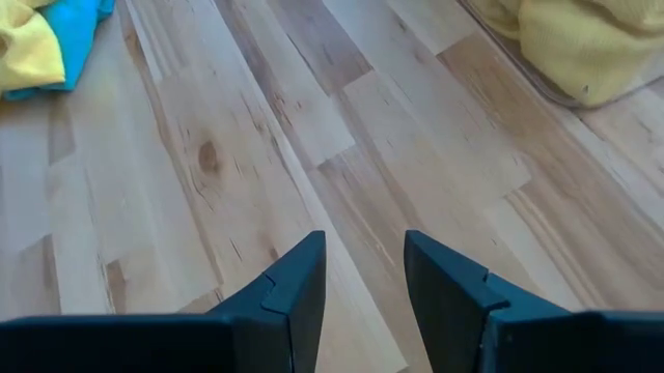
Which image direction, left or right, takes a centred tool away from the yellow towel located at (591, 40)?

left

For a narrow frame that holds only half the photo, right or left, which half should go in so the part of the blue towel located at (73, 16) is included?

left

